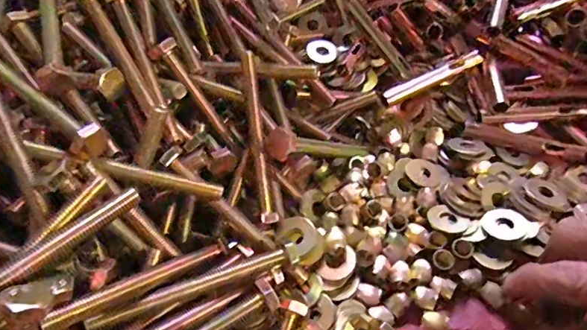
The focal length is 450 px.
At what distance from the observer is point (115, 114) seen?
0.860 feet

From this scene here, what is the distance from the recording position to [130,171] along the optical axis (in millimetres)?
228

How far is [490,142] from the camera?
323 millimetres

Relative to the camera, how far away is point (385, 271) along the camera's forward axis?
0.851ft

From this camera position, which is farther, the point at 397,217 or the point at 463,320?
the point at 397,217

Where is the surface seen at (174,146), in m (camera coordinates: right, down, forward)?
(-0.066, -0.010, 0.248)

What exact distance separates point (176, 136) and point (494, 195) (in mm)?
200

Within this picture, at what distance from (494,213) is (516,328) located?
6.9 centimetres

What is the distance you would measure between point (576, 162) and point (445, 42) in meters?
0.13

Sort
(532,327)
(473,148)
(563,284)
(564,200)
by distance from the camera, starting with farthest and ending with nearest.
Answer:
(473,148)
(564,200)
(532,327)
(563,284)

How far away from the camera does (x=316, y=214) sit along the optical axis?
291 mm

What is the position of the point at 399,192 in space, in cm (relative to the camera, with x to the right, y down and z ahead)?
(7.0, 1.8, 29.6)

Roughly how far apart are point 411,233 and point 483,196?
0.177 feet

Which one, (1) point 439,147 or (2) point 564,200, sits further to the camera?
(1) point 439,147

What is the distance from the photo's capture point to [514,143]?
32.1 centimetres

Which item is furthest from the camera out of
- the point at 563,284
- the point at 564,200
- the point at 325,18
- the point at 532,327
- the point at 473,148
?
the point at 325,18

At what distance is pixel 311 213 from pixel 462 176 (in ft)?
0.37

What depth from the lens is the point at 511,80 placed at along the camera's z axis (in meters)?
0.35

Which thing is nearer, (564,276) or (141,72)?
(564,276)

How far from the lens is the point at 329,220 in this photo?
284mm

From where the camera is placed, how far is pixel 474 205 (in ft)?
0.93

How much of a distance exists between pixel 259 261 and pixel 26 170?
4.66 inches

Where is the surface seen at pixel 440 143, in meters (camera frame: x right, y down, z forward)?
(0.105, -0.015, 0.320)
